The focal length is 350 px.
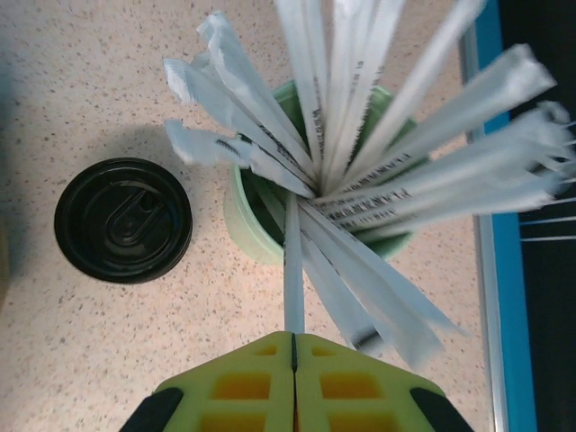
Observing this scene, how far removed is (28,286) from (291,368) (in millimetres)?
296

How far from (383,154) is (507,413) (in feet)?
1.115

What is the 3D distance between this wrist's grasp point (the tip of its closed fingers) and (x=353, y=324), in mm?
35

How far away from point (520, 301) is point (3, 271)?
0.477 meters

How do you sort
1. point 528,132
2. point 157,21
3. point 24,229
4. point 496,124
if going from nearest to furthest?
point 528,132 → point 24,229 → point 157,21 → point 496,124

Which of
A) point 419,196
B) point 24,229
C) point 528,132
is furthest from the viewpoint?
point 24,229

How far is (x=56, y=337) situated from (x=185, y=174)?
16.8cm

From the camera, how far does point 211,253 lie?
0.312 metres

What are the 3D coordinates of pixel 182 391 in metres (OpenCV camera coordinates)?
(-0.019, 0.030, 0.062)

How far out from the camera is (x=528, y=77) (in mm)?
138

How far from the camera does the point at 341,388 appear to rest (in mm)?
71

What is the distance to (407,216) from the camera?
6.98 inches

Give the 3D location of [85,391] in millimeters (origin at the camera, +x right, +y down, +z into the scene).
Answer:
(-163, 138, 279)

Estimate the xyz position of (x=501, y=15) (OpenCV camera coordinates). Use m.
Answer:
(0.256, -0.246, 0.420)

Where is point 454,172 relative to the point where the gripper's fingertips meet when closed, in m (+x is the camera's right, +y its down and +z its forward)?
(0.068, -0.055, 0.056)

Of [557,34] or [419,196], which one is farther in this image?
[557,34]

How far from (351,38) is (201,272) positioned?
8.82 inches

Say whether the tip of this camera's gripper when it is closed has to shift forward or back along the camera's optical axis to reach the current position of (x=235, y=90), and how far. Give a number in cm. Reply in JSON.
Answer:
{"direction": "forward", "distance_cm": 3.3}

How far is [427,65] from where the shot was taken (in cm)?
16.5

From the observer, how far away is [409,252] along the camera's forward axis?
355 mm

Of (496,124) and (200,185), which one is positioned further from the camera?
(496,124)

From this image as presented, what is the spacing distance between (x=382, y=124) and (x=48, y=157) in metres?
0.270

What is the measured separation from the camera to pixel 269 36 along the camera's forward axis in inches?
13.58

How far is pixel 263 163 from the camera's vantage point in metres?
0.147

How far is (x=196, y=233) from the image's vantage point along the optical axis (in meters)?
0.311

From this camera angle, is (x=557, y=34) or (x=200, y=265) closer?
(x=200, y=265)

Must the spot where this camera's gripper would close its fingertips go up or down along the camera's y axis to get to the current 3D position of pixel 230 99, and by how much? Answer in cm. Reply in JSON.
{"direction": "up", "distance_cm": 7.9}
